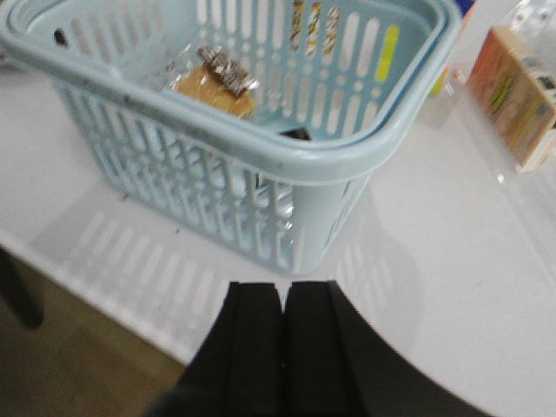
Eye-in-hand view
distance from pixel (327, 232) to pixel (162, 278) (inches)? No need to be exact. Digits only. 6
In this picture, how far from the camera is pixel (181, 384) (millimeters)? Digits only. 76
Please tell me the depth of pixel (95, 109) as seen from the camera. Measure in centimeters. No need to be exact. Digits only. 34
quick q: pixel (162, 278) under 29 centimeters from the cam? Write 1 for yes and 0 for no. 0
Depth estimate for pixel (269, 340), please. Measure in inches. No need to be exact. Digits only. 3
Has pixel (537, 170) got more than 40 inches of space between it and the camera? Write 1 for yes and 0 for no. 0
